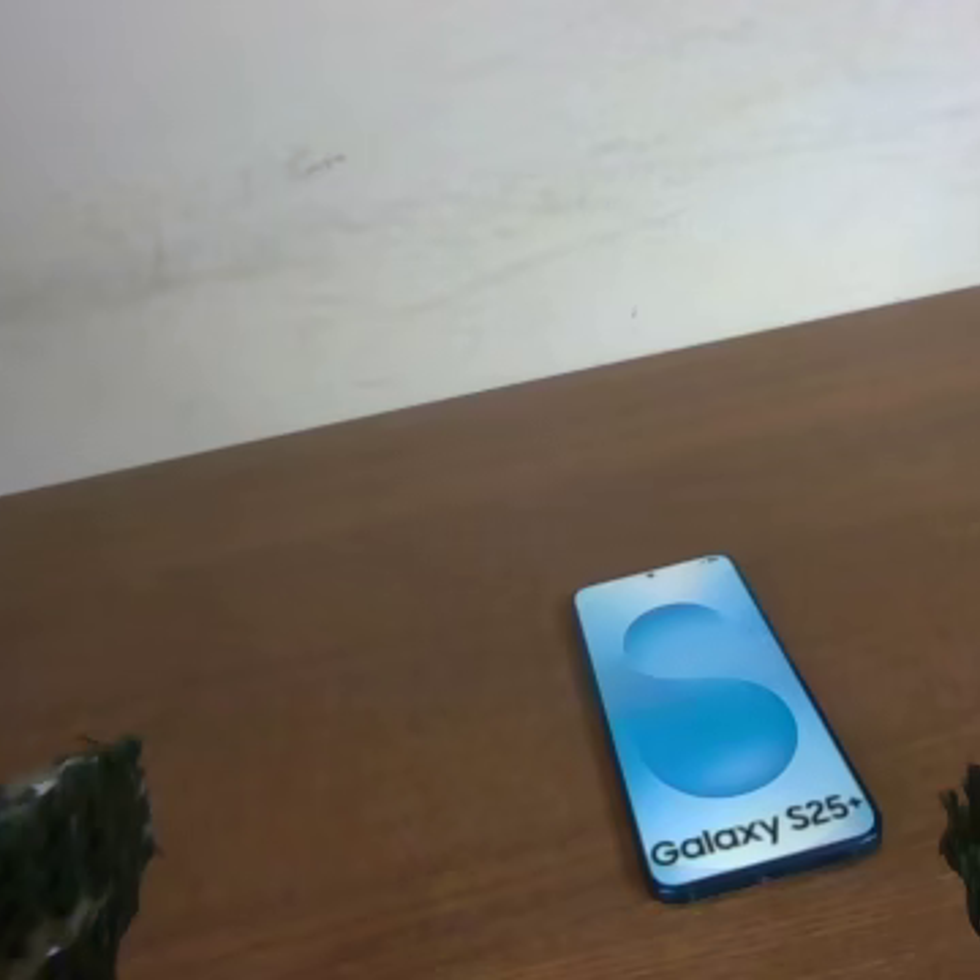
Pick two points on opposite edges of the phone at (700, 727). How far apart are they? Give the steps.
Physical size ≈ 7.3 cm
Opposite edges: (615, 751), (809, 697)
Apparent size = √((809 − 615)² + (751 − 697)²) = 201 px
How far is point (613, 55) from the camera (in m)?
0.528
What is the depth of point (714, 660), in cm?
34.4
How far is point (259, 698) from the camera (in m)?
0.384
